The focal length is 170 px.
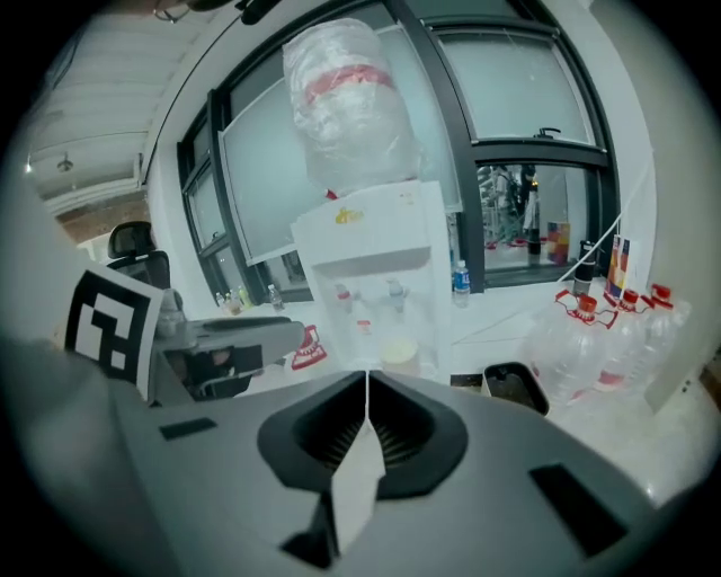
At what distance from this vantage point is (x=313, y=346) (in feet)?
1.710

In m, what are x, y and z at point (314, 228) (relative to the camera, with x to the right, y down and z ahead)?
(-0.095, -0.115, 0.304)

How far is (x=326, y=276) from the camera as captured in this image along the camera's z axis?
365 millimetres

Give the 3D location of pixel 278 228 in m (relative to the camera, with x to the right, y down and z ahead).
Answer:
(-0.606, -0.429, 1.085)

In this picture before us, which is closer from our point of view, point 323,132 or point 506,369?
point 323,132

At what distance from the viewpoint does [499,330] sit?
21.87 inches

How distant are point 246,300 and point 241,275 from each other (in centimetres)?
23.1

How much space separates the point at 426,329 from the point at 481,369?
55.2 centimetres

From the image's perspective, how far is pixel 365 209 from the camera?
25.7 cm

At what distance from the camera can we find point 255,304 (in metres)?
1.378

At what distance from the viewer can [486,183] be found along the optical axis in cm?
68.4

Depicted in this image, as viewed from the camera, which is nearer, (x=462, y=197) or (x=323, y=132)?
(x=323, y=132)

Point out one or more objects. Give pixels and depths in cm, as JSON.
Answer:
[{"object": "cup", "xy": [400, 355], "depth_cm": 31.7}]

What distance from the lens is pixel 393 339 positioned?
0.372 metres

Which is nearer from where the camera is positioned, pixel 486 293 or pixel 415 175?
pixel 415 175

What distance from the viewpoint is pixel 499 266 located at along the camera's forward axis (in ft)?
2.795

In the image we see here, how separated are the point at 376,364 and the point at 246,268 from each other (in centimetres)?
140.6

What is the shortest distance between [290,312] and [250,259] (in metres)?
0.662
